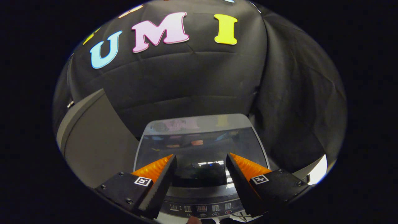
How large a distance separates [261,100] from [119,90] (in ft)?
3.596

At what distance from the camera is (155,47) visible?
0.410 m

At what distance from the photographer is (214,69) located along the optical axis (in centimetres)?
57.9

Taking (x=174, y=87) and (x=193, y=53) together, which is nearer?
(x=193, y=53)

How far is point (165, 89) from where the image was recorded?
0.619 metres

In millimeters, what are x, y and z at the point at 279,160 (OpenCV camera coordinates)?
(658, 423, 587)

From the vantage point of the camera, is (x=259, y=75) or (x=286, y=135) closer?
(x=286, y=135)

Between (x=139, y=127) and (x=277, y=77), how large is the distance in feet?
3.913

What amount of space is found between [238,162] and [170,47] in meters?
0.658

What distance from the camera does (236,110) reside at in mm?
841

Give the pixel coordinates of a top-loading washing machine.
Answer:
[199,124]

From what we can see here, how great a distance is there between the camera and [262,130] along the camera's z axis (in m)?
0.771

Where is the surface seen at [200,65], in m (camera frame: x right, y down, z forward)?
(-0.002, -0.353, 0.552)

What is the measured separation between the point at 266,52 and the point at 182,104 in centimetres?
79.9

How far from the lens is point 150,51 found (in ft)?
1.391

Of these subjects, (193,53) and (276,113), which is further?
(276,113)

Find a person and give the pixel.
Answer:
(194, 220)

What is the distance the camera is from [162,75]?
55.2 centimetres

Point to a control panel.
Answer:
(202, 208)

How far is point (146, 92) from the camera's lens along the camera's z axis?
23.67 inches
